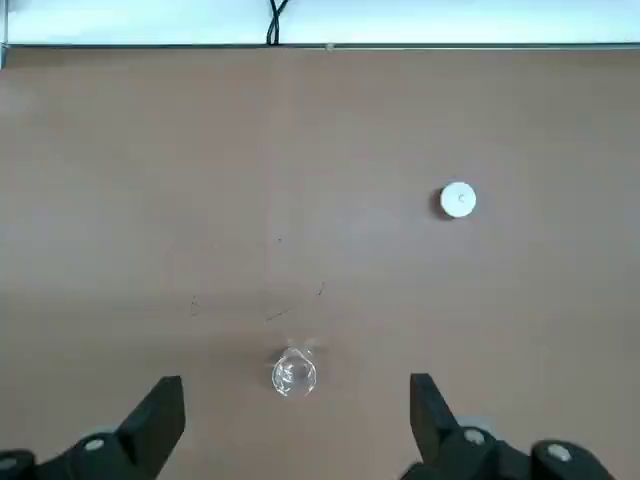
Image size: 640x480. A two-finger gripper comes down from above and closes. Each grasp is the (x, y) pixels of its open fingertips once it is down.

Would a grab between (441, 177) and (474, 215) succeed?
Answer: Yes

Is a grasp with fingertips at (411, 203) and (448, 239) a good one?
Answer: No

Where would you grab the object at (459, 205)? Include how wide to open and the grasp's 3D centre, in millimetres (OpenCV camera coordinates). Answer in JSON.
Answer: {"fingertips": [[443, 181], [461, 223]], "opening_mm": 70, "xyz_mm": [201, -60, 593]}

